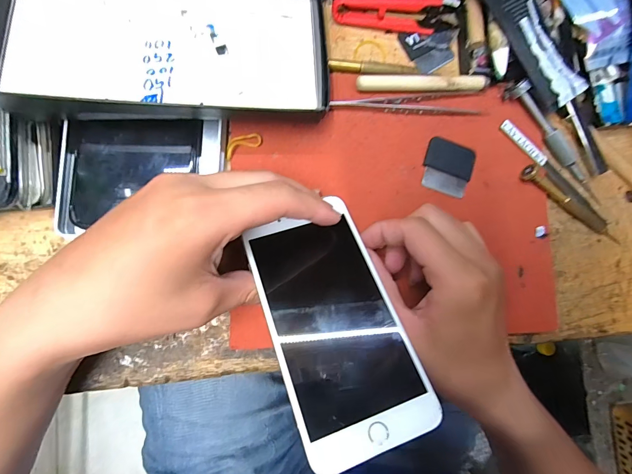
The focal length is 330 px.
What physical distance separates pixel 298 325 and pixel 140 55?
195mm

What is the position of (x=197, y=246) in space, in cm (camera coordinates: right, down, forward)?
(-5.4, 0.4, 15.1)

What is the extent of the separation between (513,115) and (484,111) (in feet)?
0.083

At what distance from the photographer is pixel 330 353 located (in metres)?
0.189

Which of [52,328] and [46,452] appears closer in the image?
[52,328]

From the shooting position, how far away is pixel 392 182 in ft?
0.849

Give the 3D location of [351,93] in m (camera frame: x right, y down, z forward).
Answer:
(0.027, -0.111, 0.256)

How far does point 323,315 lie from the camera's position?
201 millimetres

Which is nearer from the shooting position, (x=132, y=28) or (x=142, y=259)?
(x=142, y=259)

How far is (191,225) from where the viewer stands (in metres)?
0.147

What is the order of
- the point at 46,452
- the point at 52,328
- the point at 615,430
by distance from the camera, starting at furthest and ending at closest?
the point at 46,452 > the point at 615,430 > the point at 52,328

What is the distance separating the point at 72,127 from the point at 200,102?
87 millimetres

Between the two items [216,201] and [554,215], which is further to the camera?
[554,215]

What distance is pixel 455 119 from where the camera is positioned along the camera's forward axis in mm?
267

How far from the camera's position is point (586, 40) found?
27.6 cm

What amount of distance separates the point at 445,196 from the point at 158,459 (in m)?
0.357

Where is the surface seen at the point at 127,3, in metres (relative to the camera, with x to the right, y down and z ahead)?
(-0.123, -0.152, 0.216)

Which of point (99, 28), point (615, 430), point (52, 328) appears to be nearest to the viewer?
point (52, 328)

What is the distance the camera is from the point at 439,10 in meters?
0.254

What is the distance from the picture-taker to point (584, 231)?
0.281 metres

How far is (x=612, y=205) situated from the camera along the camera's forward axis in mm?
285

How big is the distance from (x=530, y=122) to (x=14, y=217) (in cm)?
38.8

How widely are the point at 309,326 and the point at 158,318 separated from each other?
83 millimetres
